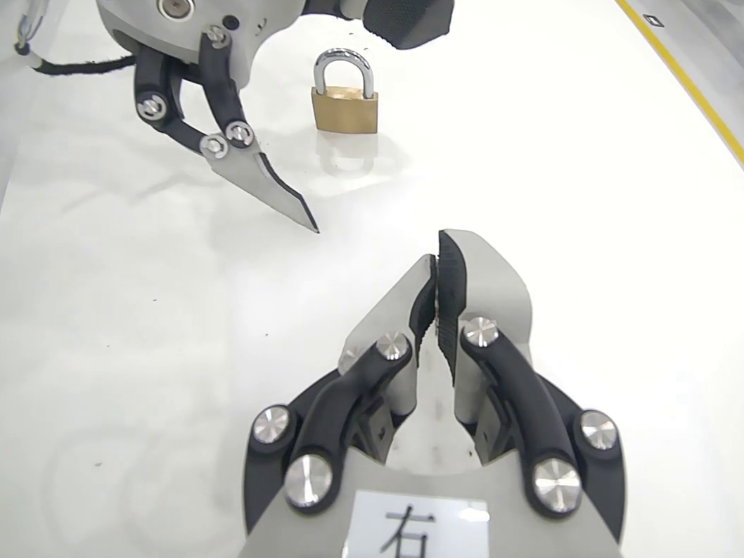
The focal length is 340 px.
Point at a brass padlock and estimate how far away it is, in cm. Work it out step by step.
Position in the image: (340, 108)
Edges: (344, 48), (344, 133)
Size in the image = 133 - 48 = 85 px
Actual size ≈ 5.7 cm
Distance = focal length × actual size / size in the image = 340 × 5.7 / 85 = 22.8 cm
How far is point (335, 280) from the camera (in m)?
0.20
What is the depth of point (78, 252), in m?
0.19
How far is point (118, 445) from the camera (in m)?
0.15
